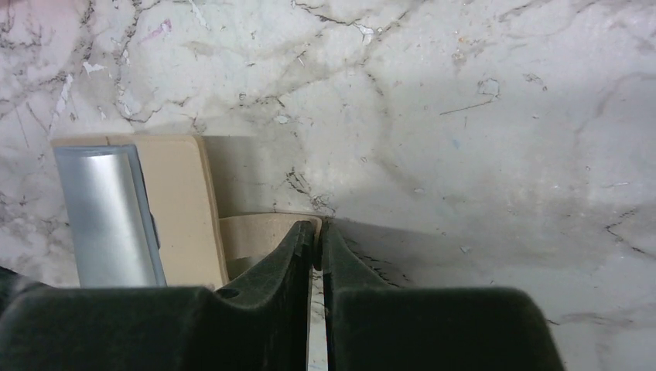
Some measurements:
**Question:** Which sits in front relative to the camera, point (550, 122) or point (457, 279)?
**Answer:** point (550, 122)

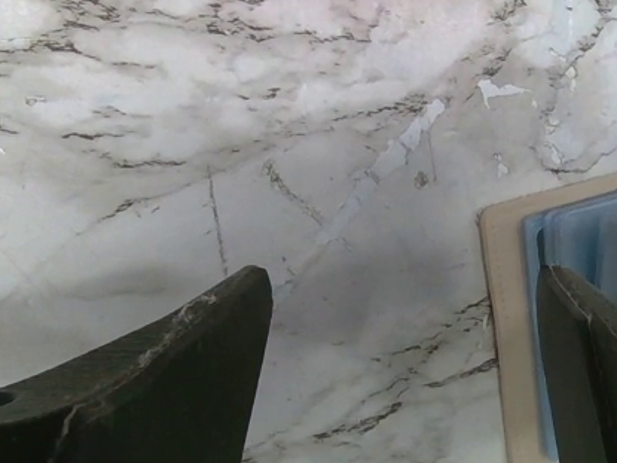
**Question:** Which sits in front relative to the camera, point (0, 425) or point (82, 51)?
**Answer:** point (0, 425)

